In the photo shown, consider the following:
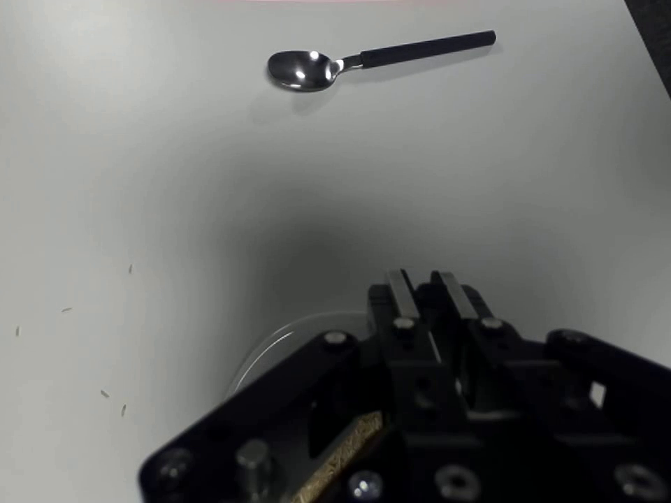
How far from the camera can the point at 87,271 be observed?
36.7cm

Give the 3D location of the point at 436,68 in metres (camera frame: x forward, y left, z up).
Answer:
(0.401, -0.084, 0.153)

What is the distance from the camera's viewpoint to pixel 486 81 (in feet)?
1.293

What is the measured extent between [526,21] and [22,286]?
1.523 feet

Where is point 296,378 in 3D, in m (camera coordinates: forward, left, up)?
(0.106, 0.009, -0.028)

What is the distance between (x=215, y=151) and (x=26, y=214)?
0.162 m

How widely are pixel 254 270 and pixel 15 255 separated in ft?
0.637

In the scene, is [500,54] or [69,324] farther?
[500,54]

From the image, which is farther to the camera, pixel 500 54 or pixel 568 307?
pixel 500 54

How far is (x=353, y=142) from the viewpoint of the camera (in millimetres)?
385

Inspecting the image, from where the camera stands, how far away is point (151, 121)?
0.406 meters

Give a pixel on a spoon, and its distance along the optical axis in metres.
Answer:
(419,50), 0.402 metres

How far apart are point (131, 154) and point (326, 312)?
0.701 feet

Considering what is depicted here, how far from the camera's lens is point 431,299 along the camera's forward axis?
0.152 meters

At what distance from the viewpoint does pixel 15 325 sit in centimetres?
35.8

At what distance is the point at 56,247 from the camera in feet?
1.233

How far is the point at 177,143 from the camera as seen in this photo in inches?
15.64

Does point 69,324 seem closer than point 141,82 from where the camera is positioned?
Yes
